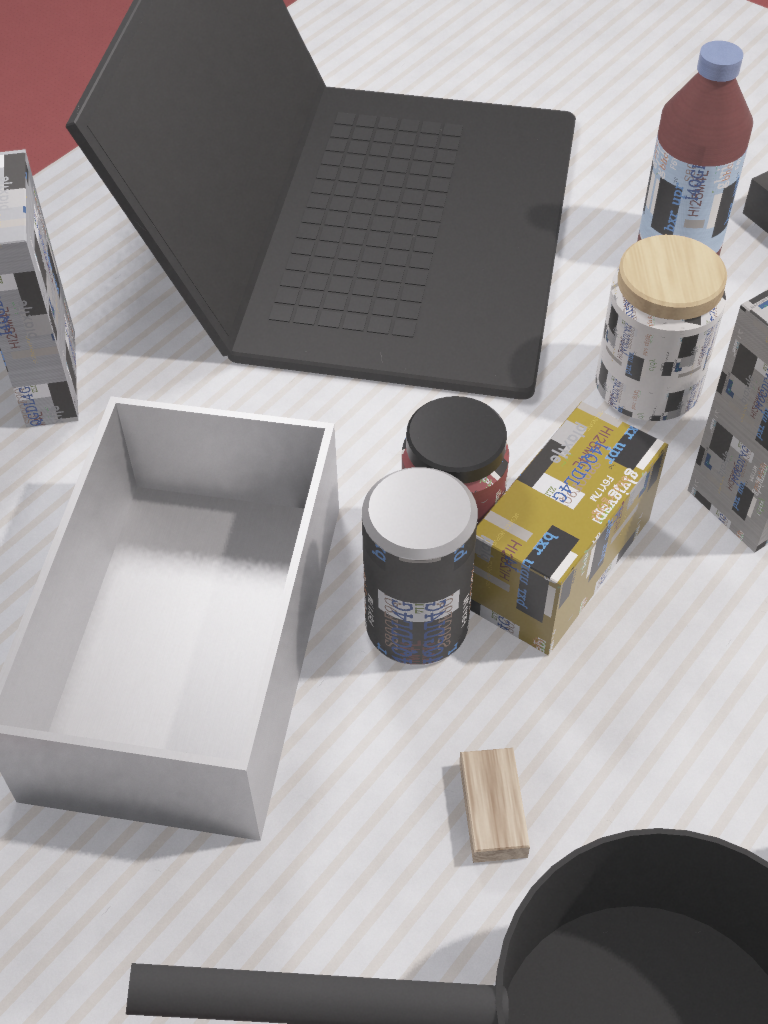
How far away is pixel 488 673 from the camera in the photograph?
0.809 meters

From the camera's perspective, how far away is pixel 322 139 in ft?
3.673

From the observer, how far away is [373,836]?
74.4 cm

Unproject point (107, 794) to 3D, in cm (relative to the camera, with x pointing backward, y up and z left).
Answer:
(-72.7, -15.8, 15.5)

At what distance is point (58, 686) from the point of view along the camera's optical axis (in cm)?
79.1

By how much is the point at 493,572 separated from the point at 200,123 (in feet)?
1.375

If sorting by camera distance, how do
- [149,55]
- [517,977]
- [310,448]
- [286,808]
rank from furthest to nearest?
1. [149,55]
2. [310,448]
3. [286,808]
4. [517,977]

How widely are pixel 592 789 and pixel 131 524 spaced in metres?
0.351

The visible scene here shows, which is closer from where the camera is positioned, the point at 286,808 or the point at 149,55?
the point at 286,808

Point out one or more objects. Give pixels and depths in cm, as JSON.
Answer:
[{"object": "bottle", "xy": [699, 152], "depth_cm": 93.6}, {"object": "jar", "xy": [661, 327], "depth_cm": 85.7}]

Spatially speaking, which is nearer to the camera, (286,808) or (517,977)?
(517,977)

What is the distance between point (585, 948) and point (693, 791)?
11.8 cm

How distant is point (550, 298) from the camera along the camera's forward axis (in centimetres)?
101.4

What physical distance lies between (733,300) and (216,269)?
40.0 cm

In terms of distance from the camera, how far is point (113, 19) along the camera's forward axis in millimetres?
2684

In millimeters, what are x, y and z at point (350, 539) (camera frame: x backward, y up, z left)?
(-873, -19, 23)

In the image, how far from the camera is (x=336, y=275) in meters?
1.014

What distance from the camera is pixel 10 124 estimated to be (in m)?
2.469
